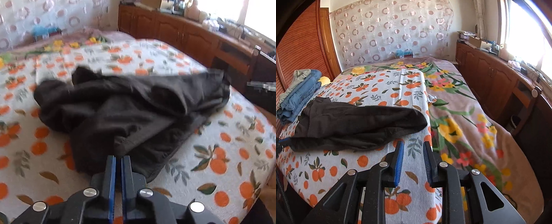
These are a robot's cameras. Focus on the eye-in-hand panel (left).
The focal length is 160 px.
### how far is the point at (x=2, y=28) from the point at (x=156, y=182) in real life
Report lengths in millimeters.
About 2032 mm.

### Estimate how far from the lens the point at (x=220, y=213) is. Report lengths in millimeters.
About 136 mm.

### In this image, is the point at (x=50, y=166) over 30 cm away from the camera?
No.

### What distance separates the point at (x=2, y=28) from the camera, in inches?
About 45.5 in.

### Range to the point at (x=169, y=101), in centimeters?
About 19.2 cm.

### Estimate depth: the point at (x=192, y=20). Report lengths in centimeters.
About 144.7 cm.

